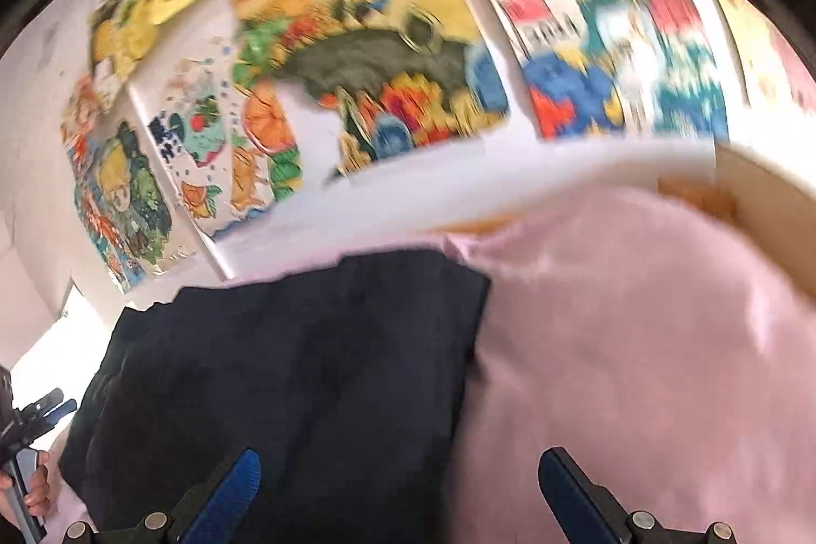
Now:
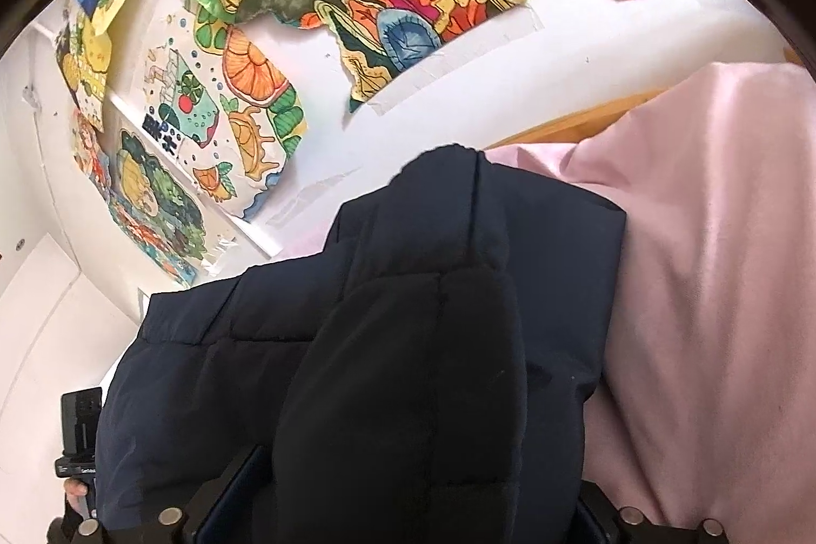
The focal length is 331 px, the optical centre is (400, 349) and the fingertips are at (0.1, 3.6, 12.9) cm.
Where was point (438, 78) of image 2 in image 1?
[403, 173]
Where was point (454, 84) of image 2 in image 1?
[413, 180]
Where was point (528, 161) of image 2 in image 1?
[450, 248]
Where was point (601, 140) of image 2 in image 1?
[498, 239]
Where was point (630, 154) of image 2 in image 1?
[512, 251]
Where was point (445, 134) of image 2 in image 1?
[394, 213]
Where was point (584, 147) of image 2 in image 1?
[487, 243]
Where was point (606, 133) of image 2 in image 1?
[503, 234]
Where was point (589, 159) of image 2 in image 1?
[487, 251]
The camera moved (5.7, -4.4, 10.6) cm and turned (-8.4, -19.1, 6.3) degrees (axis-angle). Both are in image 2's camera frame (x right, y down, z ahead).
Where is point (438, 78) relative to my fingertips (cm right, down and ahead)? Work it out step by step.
Same point in image 1: (403, 173)
Lens distortion: too large to triangulate
Depth ≈ 20.1 cm
Right of the camera ≈ 3.1 cm
Down from the camera ≈ -22.1 cm
From the fingertips = (right, down, depth) - fingertips = (3.1, -22.1, 20.1) - (0.1, 3.6, 12.9) = (3.0, -25.7, 7.2) cm
Between the fingers? no
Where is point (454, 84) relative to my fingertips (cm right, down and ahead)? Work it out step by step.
Same point in image 1: (413, 180)
Lens distortion: too large to triangulate
Depth ≈ 20.0 cm
Right of the camera ≈ 4.3 cm
Down from the camera ≈ -21.4 cm
From the fingertips = (right, down, depth) - fingertips = (4.3, -21.4, 20.0) - (0.1, 3.6, 12.9) = (4.2, -25.0, 7.1) cm
Between the fingers? no
